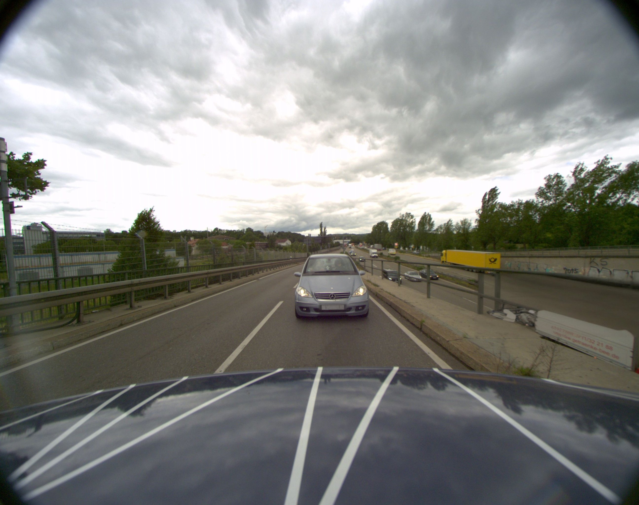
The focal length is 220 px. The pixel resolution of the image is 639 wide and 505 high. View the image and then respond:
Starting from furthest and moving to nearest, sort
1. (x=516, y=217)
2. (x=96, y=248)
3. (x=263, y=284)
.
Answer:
1. (x=516, y=217)
2. (x=263, y=284)
3. (x=96, y=248)

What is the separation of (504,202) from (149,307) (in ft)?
243

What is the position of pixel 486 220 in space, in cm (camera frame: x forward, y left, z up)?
(5821, -4296, 904)

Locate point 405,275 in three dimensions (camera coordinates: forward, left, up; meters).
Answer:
(37.43, -14.14, -3.43)

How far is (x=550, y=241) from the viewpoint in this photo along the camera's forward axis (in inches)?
2115

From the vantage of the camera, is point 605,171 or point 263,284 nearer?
point 263,284

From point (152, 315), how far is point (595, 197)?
2466 inches

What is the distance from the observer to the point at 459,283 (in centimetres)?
3216

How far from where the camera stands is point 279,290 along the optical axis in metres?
10.8

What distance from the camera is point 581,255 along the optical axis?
29965mm

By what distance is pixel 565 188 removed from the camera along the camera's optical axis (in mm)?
45701

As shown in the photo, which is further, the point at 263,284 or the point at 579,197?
the point at 579,197

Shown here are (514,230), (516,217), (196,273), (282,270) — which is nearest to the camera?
(196,273)

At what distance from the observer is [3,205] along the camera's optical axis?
4.09 m

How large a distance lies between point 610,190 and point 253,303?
59194 millimetres

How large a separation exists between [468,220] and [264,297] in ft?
293

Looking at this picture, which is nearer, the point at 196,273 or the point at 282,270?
the point at 196,273

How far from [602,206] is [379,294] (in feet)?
197

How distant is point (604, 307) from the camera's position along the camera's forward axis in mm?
10266

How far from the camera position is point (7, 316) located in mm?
3760

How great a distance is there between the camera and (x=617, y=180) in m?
38.6

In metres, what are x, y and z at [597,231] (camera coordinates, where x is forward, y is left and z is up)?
(42.50, -52.52, 4.51)

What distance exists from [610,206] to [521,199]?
43.1 ft
